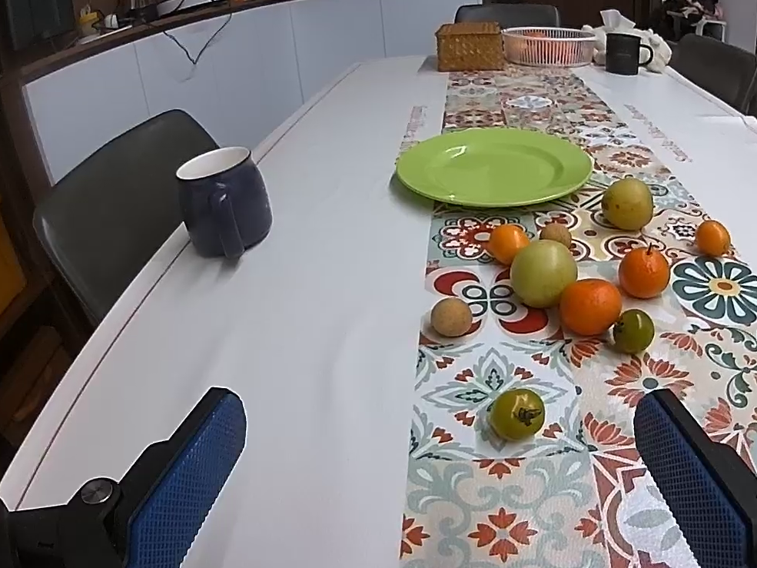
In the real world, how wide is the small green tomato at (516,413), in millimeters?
Maybe 30 mm.
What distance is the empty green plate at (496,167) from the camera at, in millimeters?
About 547 mm from the camera.
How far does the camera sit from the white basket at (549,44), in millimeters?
Depth: 1033 mm.
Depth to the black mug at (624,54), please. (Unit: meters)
That's 0.980 m.
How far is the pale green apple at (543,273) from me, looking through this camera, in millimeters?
318 mm or so.
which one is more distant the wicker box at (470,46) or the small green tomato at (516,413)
The wicker box is deeper.
